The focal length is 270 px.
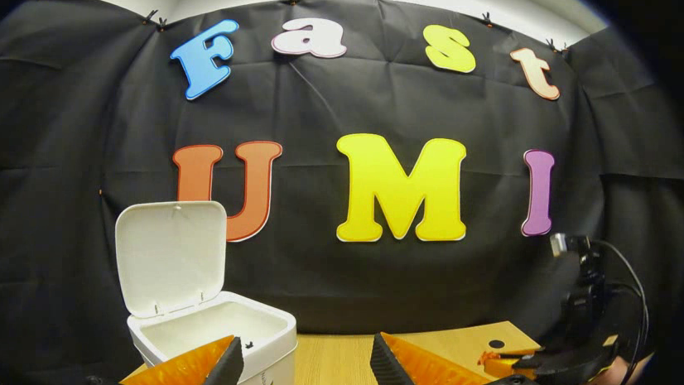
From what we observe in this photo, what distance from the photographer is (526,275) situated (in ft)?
2.06

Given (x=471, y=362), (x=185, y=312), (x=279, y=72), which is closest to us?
(x=185, y=312)

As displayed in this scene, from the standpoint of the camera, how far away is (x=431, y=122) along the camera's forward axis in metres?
0.66

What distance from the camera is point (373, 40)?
2.340 ft

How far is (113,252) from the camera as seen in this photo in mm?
563

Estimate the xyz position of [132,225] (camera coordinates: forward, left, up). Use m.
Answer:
(0.249, 0.256, -0.036)

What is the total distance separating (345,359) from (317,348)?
9.0cm

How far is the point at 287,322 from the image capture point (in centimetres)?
30.8

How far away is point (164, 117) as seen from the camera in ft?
2.11

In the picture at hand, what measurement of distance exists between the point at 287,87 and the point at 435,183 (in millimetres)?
485

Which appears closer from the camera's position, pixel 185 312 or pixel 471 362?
pixel 185 312

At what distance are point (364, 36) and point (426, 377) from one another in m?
0.91

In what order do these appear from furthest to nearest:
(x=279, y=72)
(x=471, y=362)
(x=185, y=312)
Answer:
(x=279, y=72) > (x=471, y=362) > (x=185, y=312)

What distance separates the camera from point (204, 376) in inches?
2.93

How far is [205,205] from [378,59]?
66.7 cm

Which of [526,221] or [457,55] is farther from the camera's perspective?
[457,55]

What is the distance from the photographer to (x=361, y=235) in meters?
0.62

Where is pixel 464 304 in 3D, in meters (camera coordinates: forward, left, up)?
(0.632, -0.361, -0.340)

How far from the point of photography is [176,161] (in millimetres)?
627

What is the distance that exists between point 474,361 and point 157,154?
1.09 meters

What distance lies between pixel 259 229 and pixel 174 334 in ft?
1.19

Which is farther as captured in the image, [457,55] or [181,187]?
[457,55]

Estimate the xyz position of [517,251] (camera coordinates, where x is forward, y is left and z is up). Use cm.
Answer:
(62.3, -51.2, -16.5)
